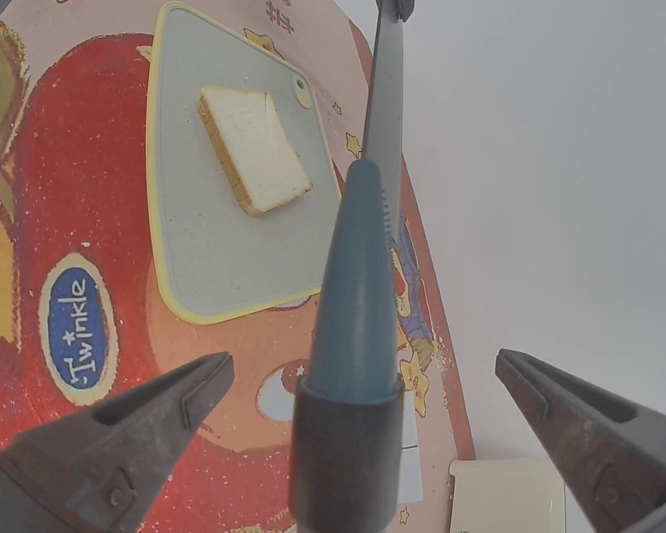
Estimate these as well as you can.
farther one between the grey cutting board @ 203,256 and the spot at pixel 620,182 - the spot at pixel 620,182
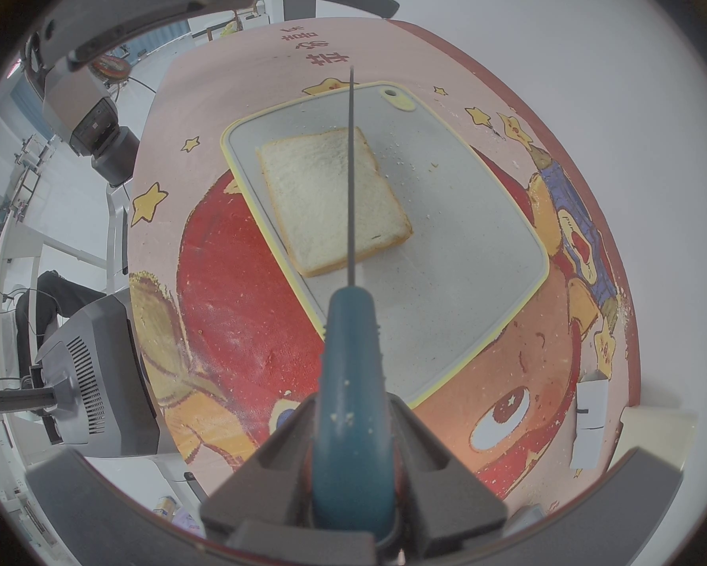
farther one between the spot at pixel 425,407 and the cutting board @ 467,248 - the cutting board @ 467,248
